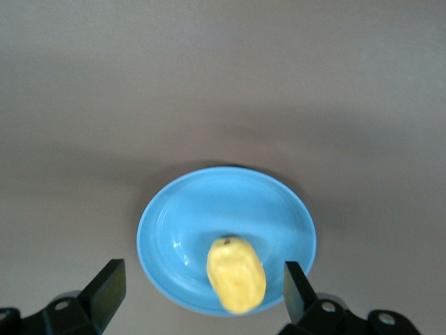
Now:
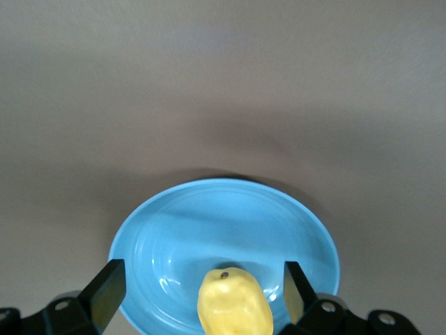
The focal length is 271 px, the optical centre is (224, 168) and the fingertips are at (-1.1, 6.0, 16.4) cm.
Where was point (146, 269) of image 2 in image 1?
[165, 240]
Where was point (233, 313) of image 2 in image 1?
[234, 269]
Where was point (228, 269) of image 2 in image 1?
[230, 237]
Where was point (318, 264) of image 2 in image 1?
[301, 234]
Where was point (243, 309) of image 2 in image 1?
[241, 267]
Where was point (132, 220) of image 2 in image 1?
[154, 203]
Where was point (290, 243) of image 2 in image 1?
[279, 218]
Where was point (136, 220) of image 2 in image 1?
[157, 202]
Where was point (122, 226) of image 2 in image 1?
[148, 207]
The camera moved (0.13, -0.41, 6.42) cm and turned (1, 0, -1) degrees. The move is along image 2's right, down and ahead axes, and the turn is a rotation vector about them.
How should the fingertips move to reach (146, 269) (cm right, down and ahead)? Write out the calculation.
Same point in image 1: (165, 240)
Lens distortion: small
With the camera's turn undone = (165, 240) rotated by (-1, 0, 1) degrees = (163, 244)
Shift in y = 244 - 269 = -25 px
Pixels from centre = 244 - 168 = 76 px
Depth = (focal length × move down - pixels from centre × move ahead) / shift = (271 × (-0.41) - 76 × 6.42) / (-25) = (-111.11 - 487.92) / (-25) = -599.03 / (-25) = 24.0 cm
Right of the camera = (x - centre x) × depth / focal length = (146 - 224) × 24.0 / 271 = -6.9 cm
Down from the camera = (y - centre y) × depth / focal length = (269 - 168) × 24.0 / 271 = 8.9 cm
From the fingertips = (right, down, depth) - fingertips = (-6.9, 8.9, 24.0) - (-1.1, 6.0, 16.4) = (-5.8, 2.9, 7.6) cm
Between the fingers? no
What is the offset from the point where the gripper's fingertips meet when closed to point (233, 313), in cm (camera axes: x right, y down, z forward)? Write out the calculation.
Same point in image 1: (234, 269)
Lens distortion: small
With the camera's turn undone = (234, 269) rotated by (-1, 0, 1) degrees = (232, 275)
Shift in y = 275 - 313 = -38 px
Pixels from centre = 275 - 168 = 107 px
Depth = (focal length × move down - pixels from centre × move ahead) / shift = (271 × (-0.41) - 107 × 6.42) / (-38) = (-111.11 - 686.94) / (-38) = -798.05 / (-38) = 21.0 cm
Right of the camera = (x - centre x) × depth / focal length = (233 - 224) × 21.0 / 271 = 0.7 cm
Down from the camera = (y - centre y) × depth / focal length = (313 - 168) × 21.0 / 271 = 11.2 cm
From the fingertips = (right, down, depth) - fingertips = (0.7, 11.2, 21.0) - (-1.1, 6.0, 16.4) = (1.8, 5.2, 4.6) cm
Between the fingers? no
